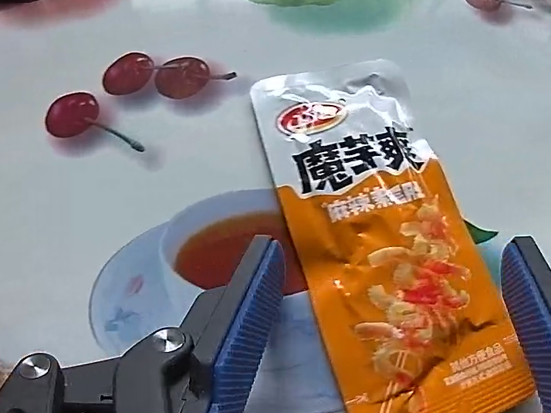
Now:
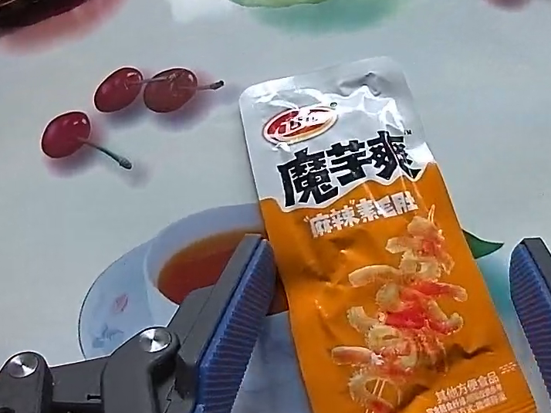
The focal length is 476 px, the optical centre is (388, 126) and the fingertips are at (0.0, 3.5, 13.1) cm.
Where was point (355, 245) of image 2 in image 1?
[371, 229]
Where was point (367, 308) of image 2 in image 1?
[386, 286]
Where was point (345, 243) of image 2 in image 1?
[362, 227]
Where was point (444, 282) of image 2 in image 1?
[451, 263]
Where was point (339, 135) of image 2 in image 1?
[350, 129]
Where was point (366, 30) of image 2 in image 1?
[368, 33]
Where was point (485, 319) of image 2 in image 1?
[488, 296]
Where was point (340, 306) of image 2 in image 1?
[361, 285]
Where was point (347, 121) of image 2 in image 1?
[357, 117]
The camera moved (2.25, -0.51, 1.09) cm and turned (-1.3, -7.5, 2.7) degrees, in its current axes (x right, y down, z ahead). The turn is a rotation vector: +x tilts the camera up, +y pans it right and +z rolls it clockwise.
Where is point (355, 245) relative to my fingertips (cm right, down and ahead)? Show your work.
Same point in image 1: (371, 229)
Lens distortion: small
Without the rotation = (371, 229) rotated by (1.3, 7.5, -2.7) degrees = (438, 217)
Disparity in x = 438 - 355 = 83 px
Pixels from centre = 438 - 388 = 50 px
Depth = (focal length · move right - pixels from centre · move ahead) / disparity = (476 · 2.25 - 50 · 1.09) / 83 = (1071 - 54.5) / 83 = 1016.5 / 83 = 12.2 cm
Right of the camera = (x - centre x) · depth / focal length = (355 - 388) · 12.2 / 476 = -0.8 cm
Down from the camera = (y - centre y) · depth / focal length = (245 - 126) · 12.2 / 476 = 3.0 cm
Offset = (right, down, depth) - fingertips = (-0.8, 3.0, 12.2) - (0.0, 3.5, 13.1) = (-0.8, -0.5, -0.9) cm
Would the fingertips close on that exact spot? yes
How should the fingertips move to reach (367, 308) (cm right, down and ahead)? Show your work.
Same point in image 1: (386, 286)
Lens distortion: small
Without the rotation = (386, 286) rotated by (1.3, 7.5, -2.7) degrees = (456, 274)
Disparity in x = 456 - 367 = 89 px
Pixels from centre = 456 - 388 = 68 px
Depth = (focal length · move right - pixels from centre · move ahead) / disparity = (476 · 2.25 - 68 · 1.09) / 89 = (1071 - 74.12) / 89 = 996.88 / 89 = 11.2 cm
Right of the camera ≈ -0.5 cm
Down from the camera ≈ 4.5 cm
Offset = (right, down, depth) - fingertips = (-0.5, 4.5, 11.2) - (0.0, 3.5, 13.1) = (-0.5, 1.0, -1.9) cm
Would the fingertips close on that exact spot? yes
